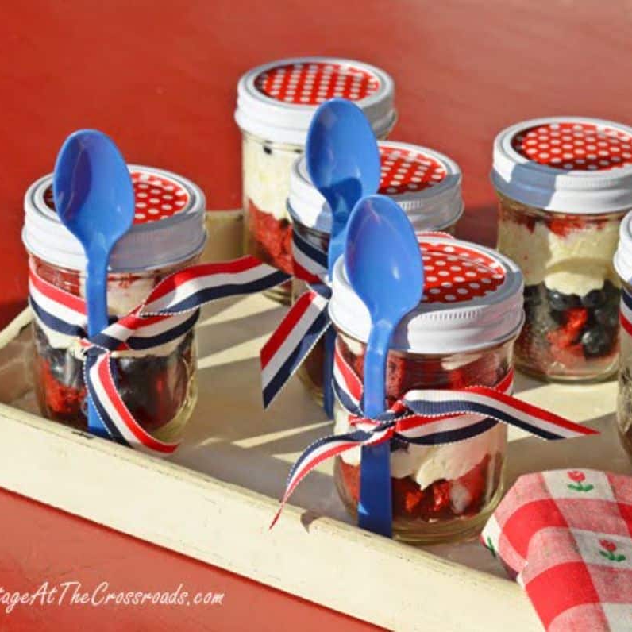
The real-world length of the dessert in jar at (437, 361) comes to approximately 4 in.
